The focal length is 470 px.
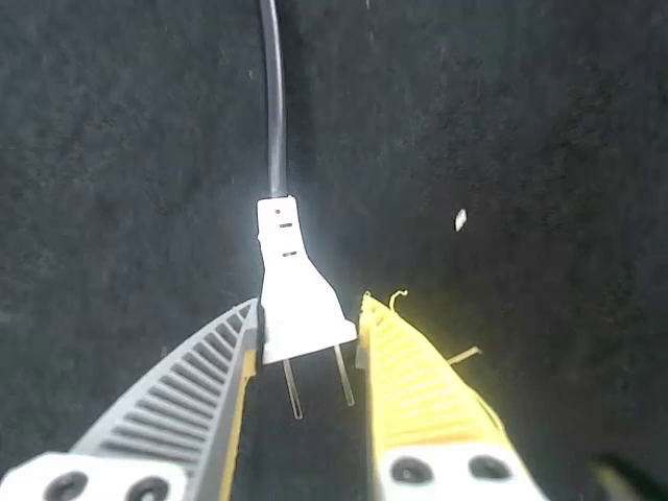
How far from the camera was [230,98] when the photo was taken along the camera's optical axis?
0.388 feet

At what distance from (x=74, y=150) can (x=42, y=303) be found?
4.7 centimetres

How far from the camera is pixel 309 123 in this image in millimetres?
119

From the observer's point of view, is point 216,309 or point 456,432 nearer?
point 456,432

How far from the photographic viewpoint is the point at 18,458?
0.525 ft

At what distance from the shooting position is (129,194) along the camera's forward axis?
127 millimetres

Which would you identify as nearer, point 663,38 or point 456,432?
point 456,432

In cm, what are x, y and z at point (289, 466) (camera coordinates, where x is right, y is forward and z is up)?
(-1.1, 16.0, -7.4)

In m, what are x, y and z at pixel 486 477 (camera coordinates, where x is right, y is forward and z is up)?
(0.026, 0.074, -0.036)

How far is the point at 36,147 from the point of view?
0.123m

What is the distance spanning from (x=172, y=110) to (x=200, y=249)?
38 millimetres

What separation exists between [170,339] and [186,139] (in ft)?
0.198

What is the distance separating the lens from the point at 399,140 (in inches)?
4.72

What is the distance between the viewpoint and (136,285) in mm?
136

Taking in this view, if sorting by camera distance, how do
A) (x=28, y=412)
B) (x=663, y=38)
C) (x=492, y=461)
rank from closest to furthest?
(x=492, y=461) → (x=663, y=38) → (x=28, y=412)

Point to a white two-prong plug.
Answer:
(293, 267)

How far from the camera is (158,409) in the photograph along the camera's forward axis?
88 mm

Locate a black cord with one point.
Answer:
[272,105]
